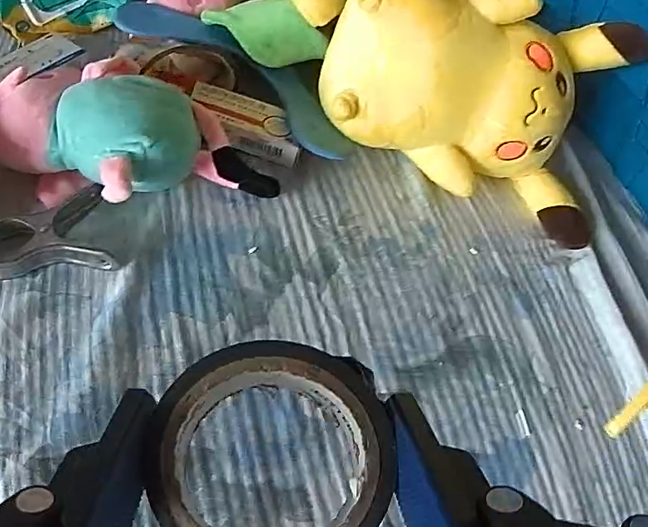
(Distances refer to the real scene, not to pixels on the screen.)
Input: Now find how far the spot at (x=467, y=290) is from the spot at (x=481, y=420).
Output: Around 99 mm, point to point.
Input: Work out whether the spot at (x=618, y=28) or the spot at (x=602, y=516) is the more distant one.
Output: Probably the spot at (x=618, y=28).
Input: Not the pixel distance, the real one: how far is the spot at (x=618, y=28) from the spot at (x=162, y=258)?
Output: Estimated: 418 mm.
Input: i need the depth for the spot at (x=162, y=258)
Output: Its depth is about 338 mm.
Input: how far apart the spot at (x=602, y=516) and the spot at (x=349, y=276)
Output: I'd say 253 mm.
